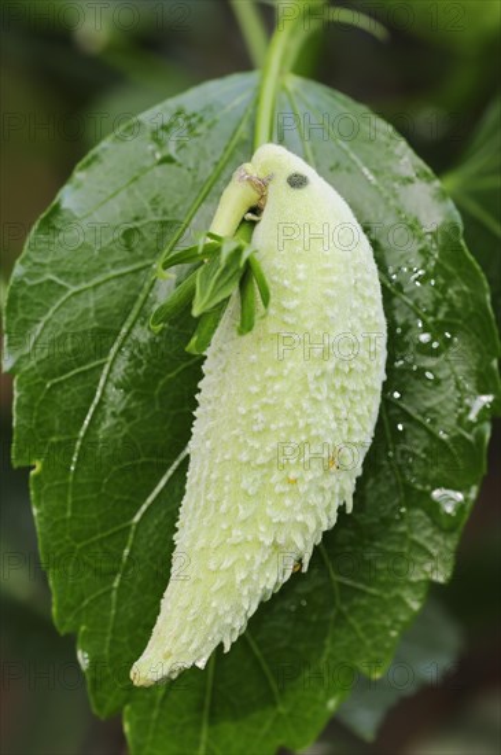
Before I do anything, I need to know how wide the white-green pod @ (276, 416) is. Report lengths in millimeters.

32 mm

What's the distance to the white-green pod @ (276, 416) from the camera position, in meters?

0.292 m

